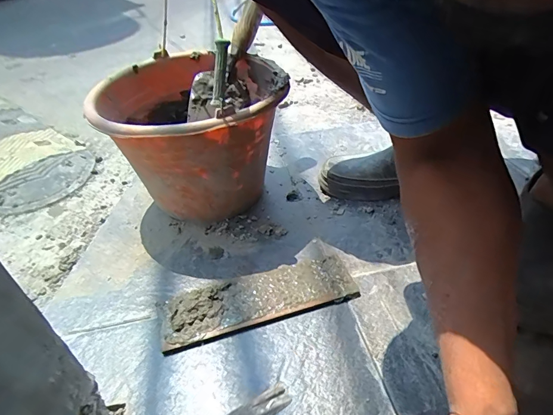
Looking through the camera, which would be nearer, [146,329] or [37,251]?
[146,329]

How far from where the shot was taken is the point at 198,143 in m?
0.49

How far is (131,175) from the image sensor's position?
1.06m

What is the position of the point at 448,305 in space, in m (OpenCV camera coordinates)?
(0.128, 0.073, 0.283)

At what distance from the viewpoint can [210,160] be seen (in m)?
0.51

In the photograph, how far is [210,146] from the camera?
0.50 meters

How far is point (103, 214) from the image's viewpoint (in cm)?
98.0

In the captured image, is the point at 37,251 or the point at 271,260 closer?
the point at 271,260

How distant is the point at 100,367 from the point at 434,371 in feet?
1.21

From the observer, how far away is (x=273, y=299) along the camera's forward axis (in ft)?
1.56

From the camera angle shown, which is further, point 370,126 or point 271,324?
point 370,126

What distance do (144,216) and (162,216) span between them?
0.119 feet

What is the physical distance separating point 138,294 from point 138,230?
0.430 ft

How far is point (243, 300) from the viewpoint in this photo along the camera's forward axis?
1.561ft

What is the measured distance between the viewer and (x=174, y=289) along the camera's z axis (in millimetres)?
509

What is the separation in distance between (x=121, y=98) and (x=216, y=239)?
26.7 cm

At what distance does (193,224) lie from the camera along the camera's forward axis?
1.964 feet

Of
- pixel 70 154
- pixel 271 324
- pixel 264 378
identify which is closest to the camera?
pixel 264 378

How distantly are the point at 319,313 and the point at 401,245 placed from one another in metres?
0.17

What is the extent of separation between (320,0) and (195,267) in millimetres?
380

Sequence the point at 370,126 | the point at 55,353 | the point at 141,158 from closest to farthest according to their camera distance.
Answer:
1. the point at 55,353
2. the point at 141,158
3. the point at 370,126

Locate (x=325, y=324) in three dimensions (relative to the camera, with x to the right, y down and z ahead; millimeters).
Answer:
(58, 140, 455)

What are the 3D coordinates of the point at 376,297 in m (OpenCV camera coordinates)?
(0.128, 0.115, 0.486)
